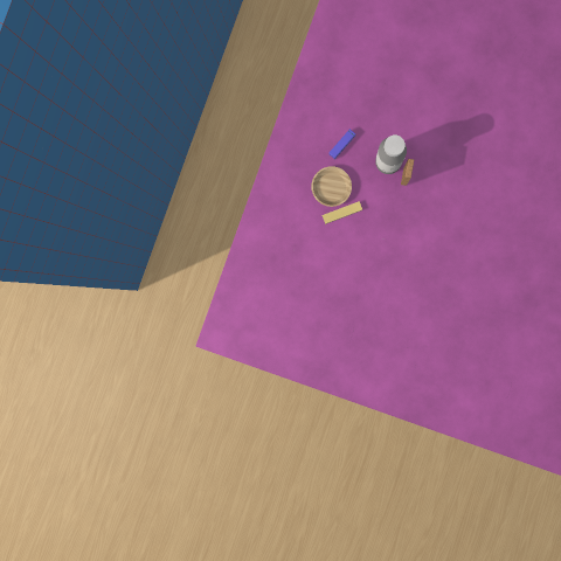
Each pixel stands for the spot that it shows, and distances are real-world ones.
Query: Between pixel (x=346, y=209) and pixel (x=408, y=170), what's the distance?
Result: 4.9 inches
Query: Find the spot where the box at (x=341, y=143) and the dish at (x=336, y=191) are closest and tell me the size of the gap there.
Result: 0.6 inches
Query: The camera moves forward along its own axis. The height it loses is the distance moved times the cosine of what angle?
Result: 5°
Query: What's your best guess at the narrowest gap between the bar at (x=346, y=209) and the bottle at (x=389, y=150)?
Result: 2.4 inches
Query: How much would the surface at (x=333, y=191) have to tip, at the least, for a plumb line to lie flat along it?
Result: 90°
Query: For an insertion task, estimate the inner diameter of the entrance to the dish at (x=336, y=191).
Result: 2.4 inches
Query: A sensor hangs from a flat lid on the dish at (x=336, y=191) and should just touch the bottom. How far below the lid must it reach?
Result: 0.4 inches
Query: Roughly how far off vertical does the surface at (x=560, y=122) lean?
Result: 90°
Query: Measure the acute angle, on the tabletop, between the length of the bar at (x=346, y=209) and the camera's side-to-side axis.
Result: 21°
